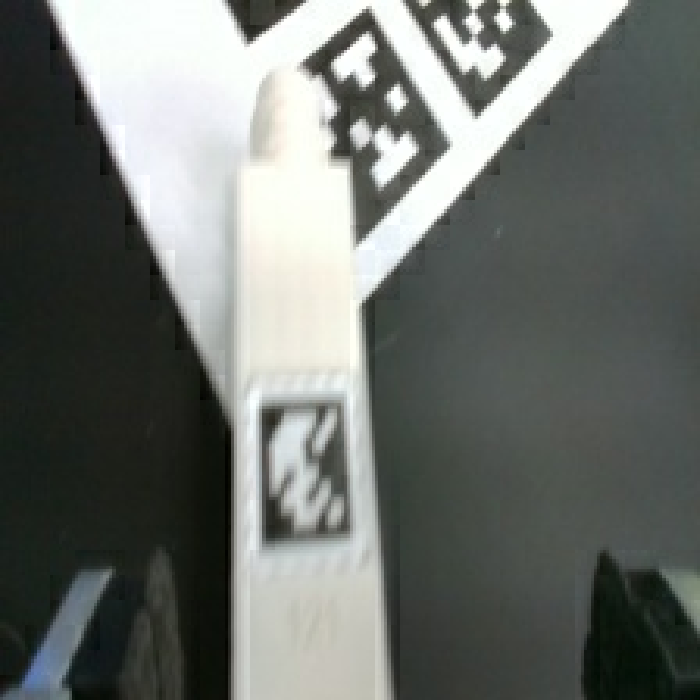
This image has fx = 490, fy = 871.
- Answer this for the image: point (107, 204) closer to the camera than point (348, 473)? True or false?
= False
- I need to know: is point (645, 210) over 10 centimeters from the camera? True or false?
= True
- Work out how far point (682, 529) is from the camera's viewpoint. (in centimeters) Leave out the unit.
= 14.8
- How far off is point (101, 623) from point (682, 529)? (in centimeters) Leave out the unit.
= 15.5
- Estimate depth: point (135, 60). (in centimeters) Leave out the unit.
= 17.4
- How far away does point (651, 276) sit from the point where this was shot? (in centimeters) Leave out the unit.
= 17.6
- What's the camera's distance to point (101, 623)? (in centimeters) Leave out the unit.
= 7.2
